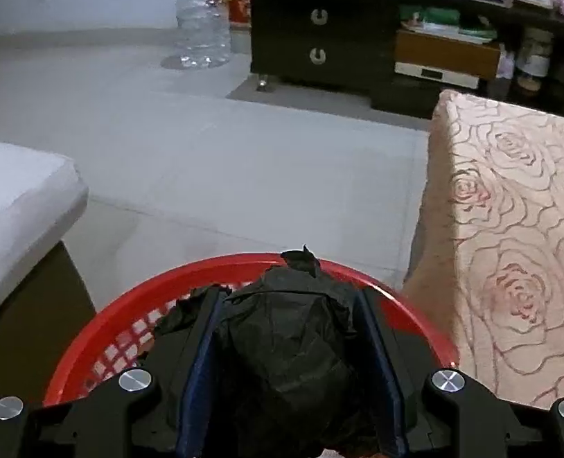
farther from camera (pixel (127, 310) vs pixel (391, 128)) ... pixel (391, 128)
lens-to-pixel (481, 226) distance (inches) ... 14.9
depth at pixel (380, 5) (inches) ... 47.2
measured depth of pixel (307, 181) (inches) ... 43.9
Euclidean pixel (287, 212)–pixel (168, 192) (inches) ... 12.4
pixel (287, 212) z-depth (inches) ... 40.3
